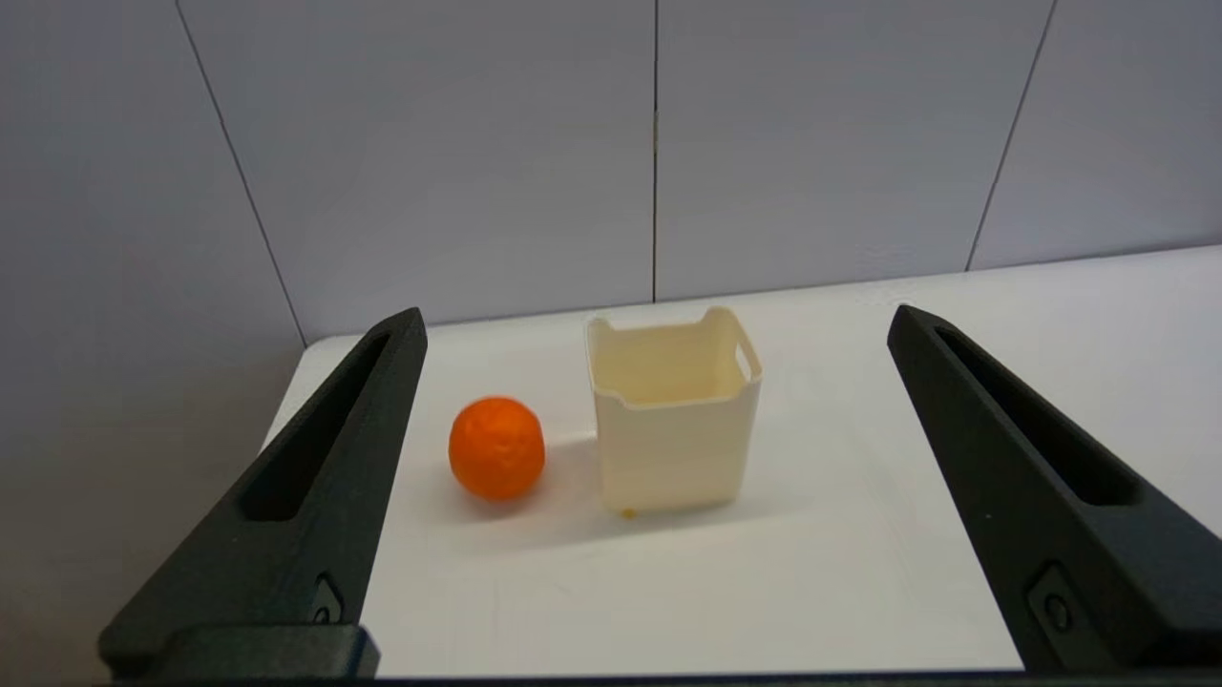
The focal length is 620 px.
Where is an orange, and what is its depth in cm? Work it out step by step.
Position in the image: (496, 448)
Opposite edges: (491, 396), (501, 502)
Size in pixels = √((501 − 491)² + (502 − 396)²) = 106 px
Physical size ≈ 8.1 cm
Depth = focal length × physical size / size in pixels = 620 × 8.1 / 106 = 47.4 cm
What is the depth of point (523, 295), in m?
0.701
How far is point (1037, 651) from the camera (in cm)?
7.9
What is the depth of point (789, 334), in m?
0.668
